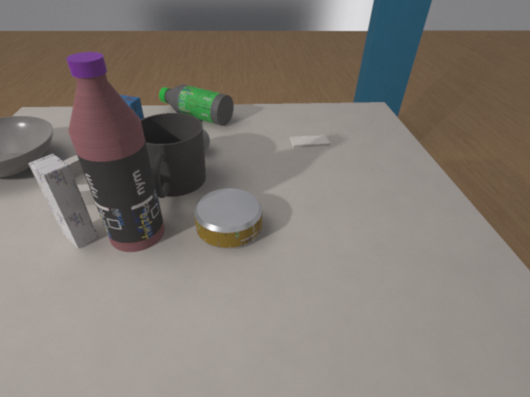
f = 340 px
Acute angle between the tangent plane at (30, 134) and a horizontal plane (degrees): 44
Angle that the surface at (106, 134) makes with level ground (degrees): 63
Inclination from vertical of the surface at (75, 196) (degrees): 0
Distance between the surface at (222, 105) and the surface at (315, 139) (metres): 0.184
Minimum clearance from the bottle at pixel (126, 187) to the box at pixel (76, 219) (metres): 0.013
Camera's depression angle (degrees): 38
